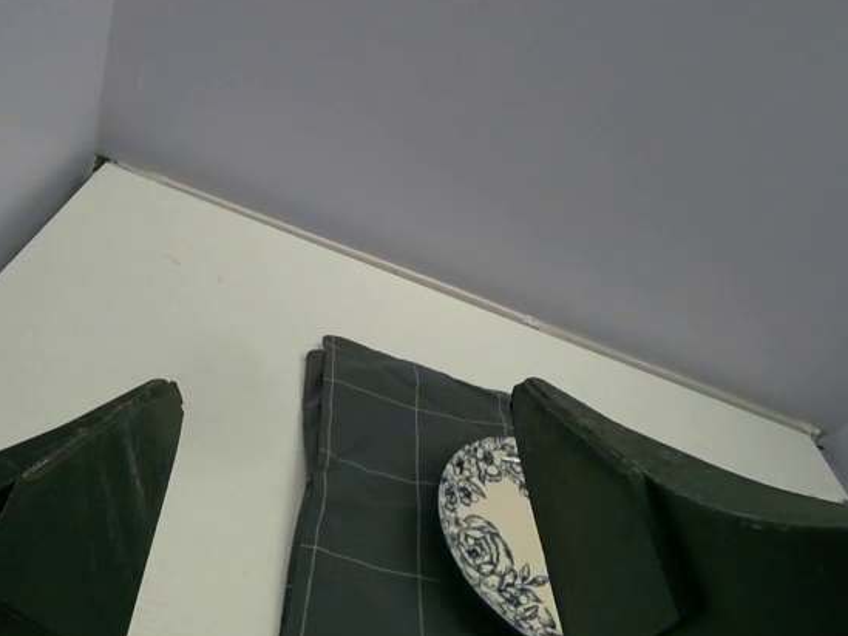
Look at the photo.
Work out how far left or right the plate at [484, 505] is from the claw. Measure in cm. 11.0 cm right
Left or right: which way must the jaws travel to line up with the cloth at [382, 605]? right
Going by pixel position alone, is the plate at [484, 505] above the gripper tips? no
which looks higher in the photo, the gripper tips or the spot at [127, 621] the gripper tips
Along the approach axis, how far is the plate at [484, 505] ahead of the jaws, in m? 0.133 m
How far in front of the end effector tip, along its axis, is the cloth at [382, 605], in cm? 3.5 cm
